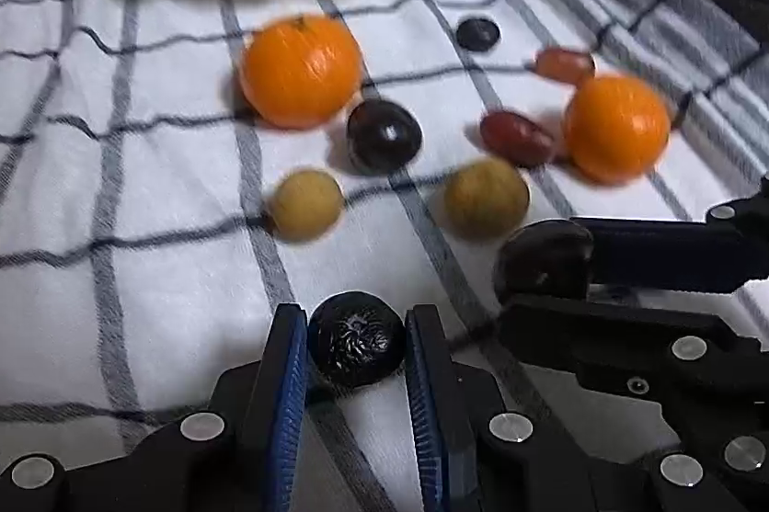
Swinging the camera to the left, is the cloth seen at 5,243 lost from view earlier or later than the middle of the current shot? later
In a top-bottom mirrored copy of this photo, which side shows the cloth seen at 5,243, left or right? left
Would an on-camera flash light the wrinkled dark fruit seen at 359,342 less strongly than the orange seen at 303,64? no
